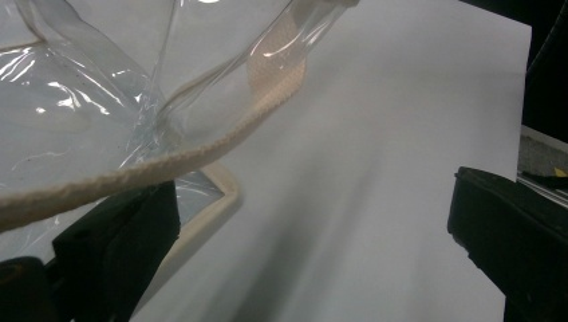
I need to know which is nearer the camera, point (x=401, y=24) or point (x=307, y=93).
[a] point (x=401, y=24) [b] point (x=307, y=93)
-> b
What's the range from the camera to point (x=142, y=200)?
[a] 2.8 in [b] 5.8 in
-> a
Is point (x=426, y=171) less than 20 in from the camera?
[a] Yes [b] No
-> a
Can you tell me which is farther away, point (x=224, y=75) or point (x=331, y=248)?
[a] point (x=224, y=75) [b] point (x=331, y=248)
-> a
What is the Euclidean distance between point (x=307, y=93) and point (x=224, y=75)?
[a] 3.0 in [b] 1.4 in
-> a
Find the distance between point (x=366, y=252) and the camera.
[a] 2.2 in [b] 3.8 in [c] 11.7 in [d] 6.7 in
-> d
Taking depth into account, what's the distance between point (x=366, y=252) and point (x=142, y=200)?
[a] 5.3 in [b] 11.3 in [c] 2.5 in [d] 1.2 in
-> a
